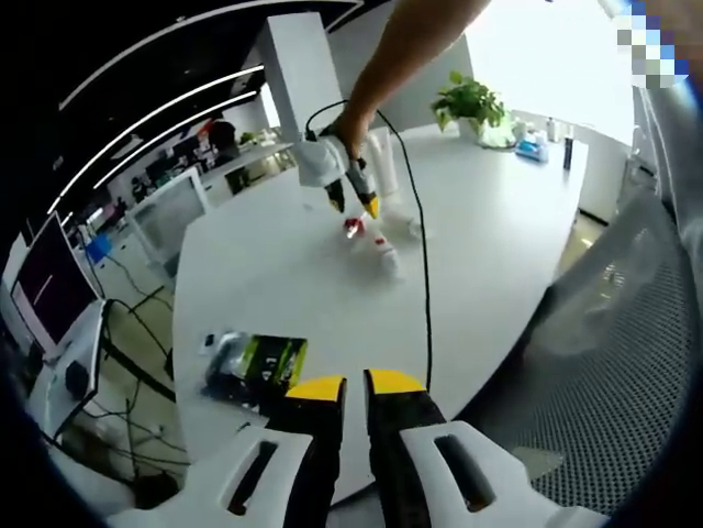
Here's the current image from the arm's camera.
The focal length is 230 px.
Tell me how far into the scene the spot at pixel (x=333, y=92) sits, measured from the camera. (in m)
2.435 meters
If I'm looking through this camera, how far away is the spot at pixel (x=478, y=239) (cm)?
37.2 centimeters
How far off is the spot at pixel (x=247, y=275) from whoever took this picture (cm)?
43.9 centimeters
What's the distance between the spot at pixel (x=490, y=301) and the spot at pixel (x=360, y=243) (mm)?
252 millimeters
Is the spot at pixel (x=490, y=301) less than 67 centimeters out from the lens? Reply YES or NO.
YES
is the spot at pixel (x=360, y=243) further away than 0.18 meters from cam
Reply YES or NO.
YES
